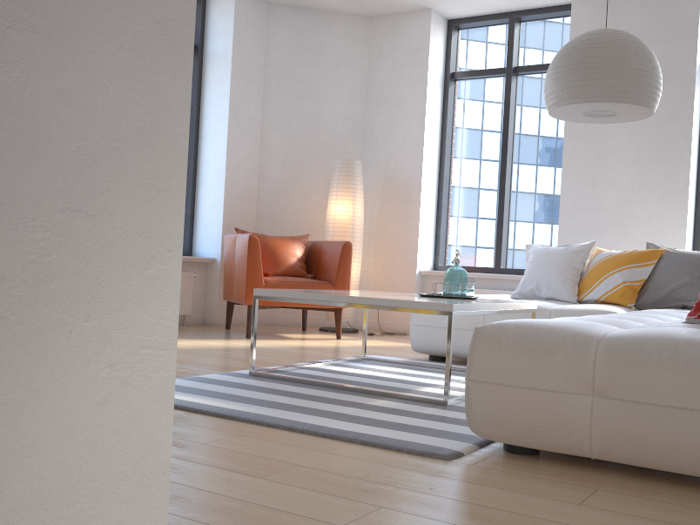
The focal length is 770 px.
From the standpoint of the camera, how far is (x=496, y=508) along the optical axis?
1.88m

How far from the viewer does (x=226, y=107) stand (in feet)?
22.5

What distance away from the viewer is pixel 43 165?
67 centimetres

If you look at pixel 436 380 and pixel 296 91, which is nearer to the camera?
pixel 436 380

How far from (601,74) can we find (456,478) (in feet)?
7.95

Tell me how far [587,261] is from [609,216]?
969 millimetres

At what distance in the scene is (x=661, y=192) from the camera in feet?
19.5

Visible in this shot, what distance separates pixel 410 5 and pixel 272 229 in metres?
2.40

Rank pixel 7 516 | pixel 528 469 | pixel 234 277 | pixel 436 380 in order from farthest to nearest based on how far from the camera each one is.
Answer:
1. pixel 234 277
2. pixel 436 380
3. pixel 528 469
4. pixel 7 516

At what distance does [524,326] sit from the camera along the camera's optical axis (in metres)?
2.44

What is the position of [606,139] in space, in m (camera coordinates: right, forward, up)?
(2.07, 6.20, 0.99)

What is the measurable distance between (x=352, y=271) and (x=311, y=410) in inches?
155

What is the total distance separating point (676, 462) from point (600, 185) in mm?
4376

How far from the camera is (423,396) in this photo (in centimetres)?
347

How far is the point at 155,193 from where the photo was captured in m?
0.78

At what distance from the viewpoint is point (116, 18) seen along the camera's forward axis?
0.73 m

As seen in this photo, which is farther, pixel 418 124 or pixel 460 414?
pixel 418 124

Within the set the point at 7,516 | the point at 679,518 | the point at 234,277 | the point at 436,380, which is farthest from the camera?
the point at 234,277

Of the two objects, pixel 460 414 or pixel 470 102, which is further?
pixel 470 102

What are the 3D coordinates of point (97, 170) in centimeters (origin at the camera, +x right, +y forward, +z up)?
(-23, 71, 8)

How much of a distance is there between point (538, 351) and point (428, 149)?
197 inches

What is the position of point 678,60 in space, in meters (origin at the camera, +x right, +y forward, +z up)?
(2.54, 5.93, 1.56)

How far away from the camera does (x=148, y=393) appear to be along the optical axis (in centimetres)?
78
